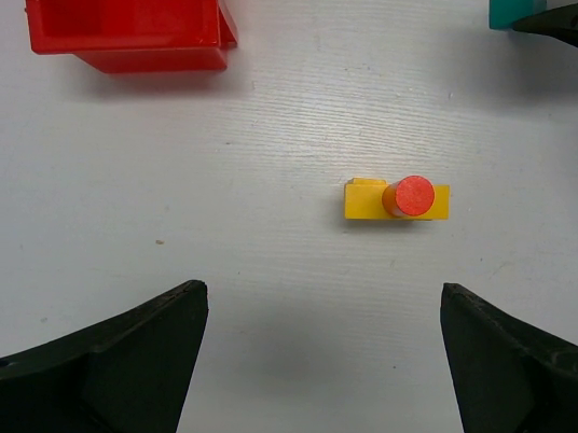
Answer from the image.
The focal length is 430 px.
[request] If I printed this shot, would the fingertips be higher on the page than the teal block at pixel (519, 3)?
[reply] No.
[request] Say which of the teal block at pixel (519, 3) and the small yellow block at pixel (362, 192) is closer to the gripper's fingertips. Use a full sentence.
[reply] Out of the teal block at pixel (519, 3) and the small yellow block at pixel (362, 192), the TCP is closer to the small yellow block.
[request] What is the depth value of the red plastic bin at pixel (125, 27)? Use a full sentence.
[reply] From the viewpoint of this photo, the red plastic bin is 33.9 cm away.
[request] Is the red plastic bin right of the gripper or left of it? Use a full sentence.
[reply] Horizontally, the red plastic bin is offset from the gripper to the left.
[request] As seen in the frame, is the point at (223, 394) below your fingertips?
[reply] Yes.
